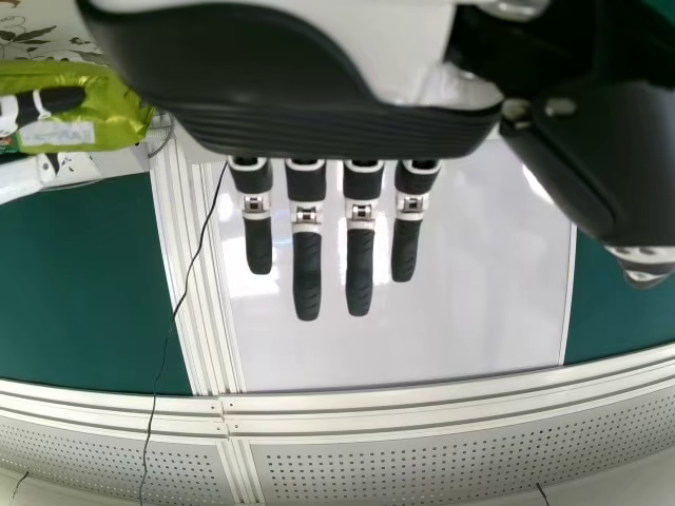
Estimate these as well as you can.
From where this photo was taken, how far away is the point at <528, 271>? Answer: That's 0.64 m.
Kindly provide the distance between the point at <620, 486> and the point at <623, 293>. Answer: Around 0.46 m, point to point.
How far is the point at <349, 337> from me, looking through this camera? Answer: Its depth is about 0.66 m.
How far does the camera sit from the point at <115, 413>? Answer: The point at <115, 413> sits about 0.70 m away.
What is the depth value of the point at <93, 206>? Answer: 0.61 m from the camera.
